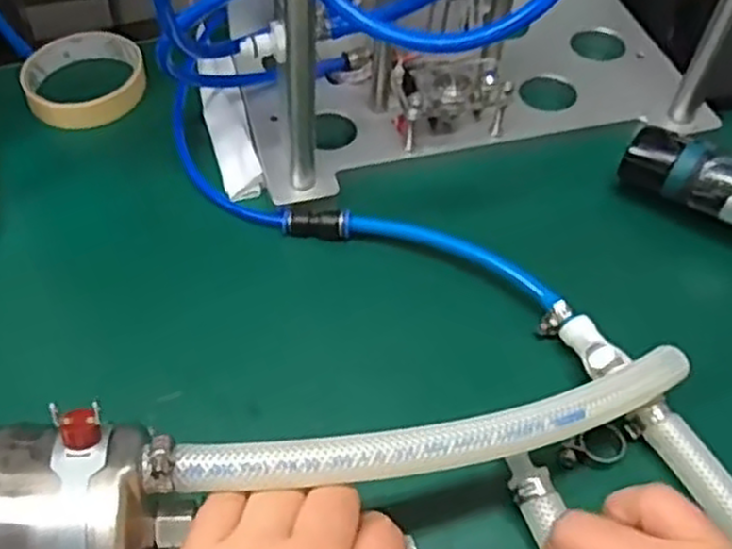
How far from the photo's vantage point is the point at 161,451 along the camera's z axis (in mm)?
256

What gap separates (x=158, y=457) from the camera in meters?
0.254

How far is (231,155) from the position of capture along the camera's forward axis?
465mm

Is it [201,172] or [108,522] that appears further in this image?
[201,172]

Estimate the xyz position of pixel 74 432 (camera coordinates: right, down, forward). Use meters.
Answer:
(-0.105, 0.057, 0.254)

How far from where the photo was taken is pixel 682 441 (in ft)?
1.148

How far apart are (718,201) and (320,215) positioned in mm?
207

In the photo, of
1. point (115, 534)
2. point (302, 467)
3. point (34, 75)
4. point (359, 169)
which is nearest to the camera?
point (115, 534)

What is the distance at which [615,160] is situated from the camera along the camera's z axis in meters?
0.466

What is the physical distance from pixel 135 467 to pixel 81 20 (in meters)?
1.496

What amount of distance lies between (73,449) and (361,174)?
0.847 feet

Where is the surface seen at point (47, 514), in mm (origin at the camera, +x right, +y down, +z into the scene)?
(-109, 82, 239)

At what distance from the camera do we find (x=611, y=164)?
0.465 m

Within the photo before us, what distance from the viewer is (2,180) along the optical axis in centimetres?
47.3

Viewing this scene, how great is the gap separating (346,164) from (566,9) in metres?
0.208

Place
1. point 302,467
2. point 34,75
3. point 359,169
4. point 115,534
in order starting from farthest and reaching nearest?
1. point 34,75
2. point 359,169
3. point 302,467
4. point 115,534

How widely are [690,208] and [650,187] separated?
24mm

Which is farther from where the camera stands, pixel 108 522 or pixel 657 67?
pixel 657 67

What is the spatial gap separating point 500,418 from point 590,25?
35.3cm

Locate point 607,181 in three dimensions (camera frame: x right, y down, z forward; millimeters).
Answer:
(134, -52, 466)

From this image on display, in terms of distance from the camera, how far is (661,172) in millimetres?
445

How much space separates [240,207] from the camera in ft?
1.474

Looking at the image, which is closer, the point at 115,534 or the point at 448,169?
the point at 115,534
